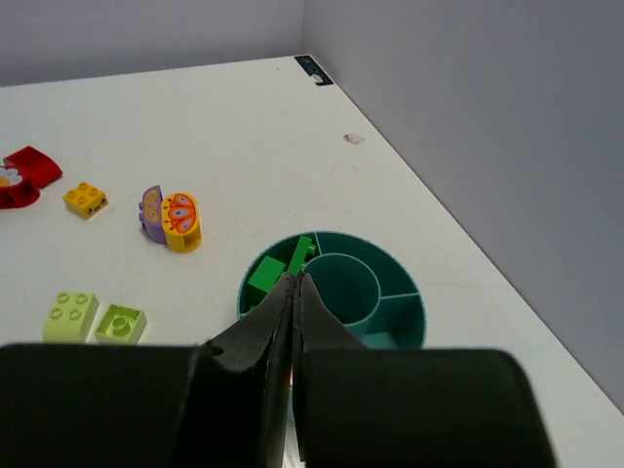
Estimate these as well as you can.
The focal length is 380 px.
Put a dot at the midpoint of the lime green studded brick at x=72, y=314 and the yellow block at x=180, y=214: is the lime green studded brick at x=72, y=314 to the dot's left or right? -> Left.
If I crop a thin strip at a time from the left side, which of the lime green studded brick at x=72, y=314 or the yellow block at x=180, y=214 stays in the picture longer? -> The yellow block.
